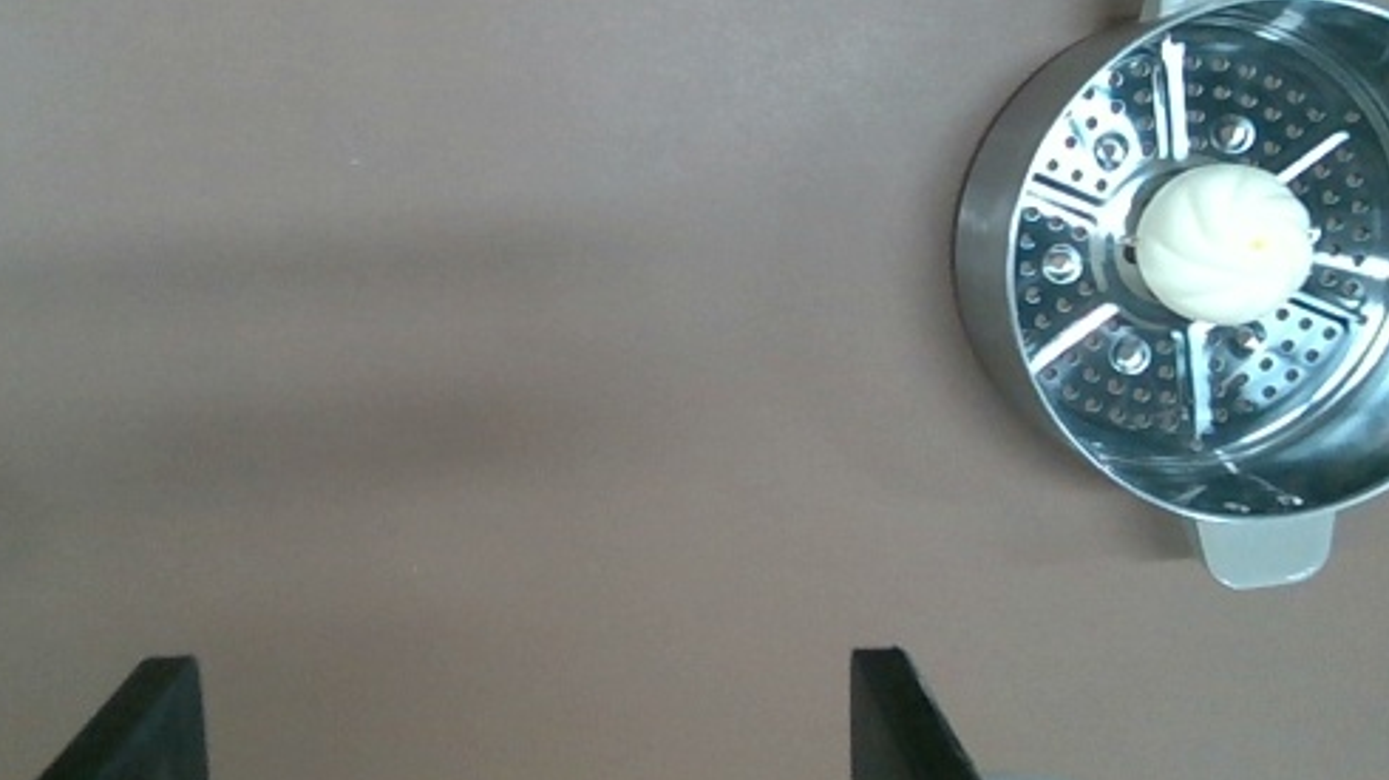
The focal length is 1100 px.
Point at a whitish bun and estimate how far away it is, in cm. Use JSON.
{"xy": [1223, 242], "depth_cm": 51.4}
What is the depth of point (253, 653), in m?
0.587
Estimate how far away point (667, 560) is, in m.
0.578
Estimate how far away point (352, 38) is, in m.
0.544
